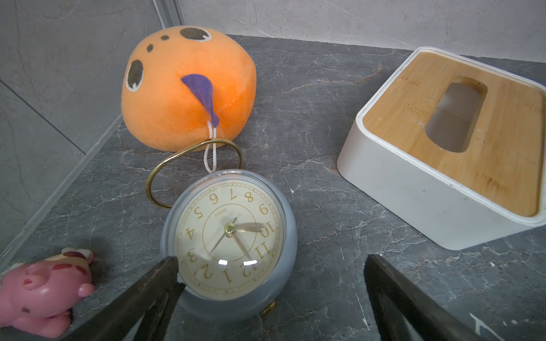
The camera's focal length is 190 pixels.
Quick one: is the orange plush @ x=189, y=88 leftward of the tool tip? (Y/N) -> Y.
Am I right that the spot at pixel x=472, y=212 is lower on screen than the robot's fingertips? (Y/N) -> N.
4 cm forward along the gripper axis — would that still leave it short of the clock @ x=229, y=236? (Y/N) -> N.
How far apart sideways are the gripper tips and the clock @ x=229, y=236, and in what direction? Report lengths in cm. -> 2.5 cm to the left.
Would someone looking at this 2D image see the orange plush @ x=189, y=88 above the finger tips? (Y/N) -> Y.
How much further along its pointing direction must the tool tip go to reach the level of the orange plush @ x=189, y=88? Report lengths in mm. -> 77 mm.
